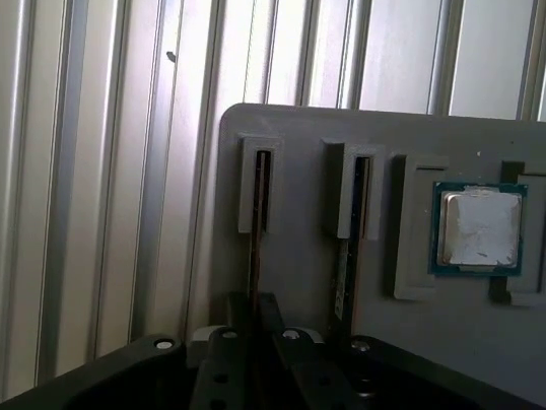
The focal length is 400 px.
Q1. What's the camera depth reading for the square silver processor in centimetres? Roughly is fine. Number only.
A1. 16

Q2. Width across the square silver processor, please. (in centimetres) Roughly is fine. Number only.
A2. 3

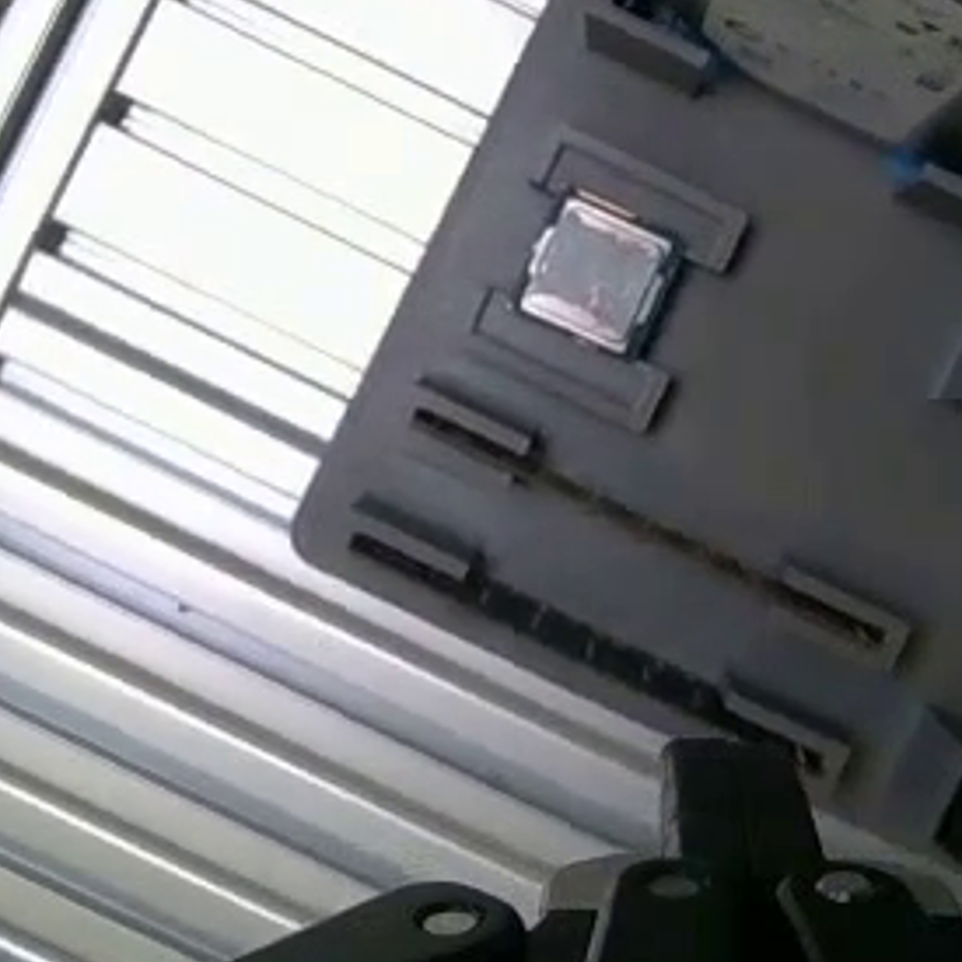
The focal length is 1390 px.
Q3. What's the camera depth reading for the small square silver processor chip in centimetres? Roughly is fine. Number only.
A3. 36

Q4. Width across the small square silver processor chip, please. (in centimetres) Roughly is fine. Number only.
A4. 3

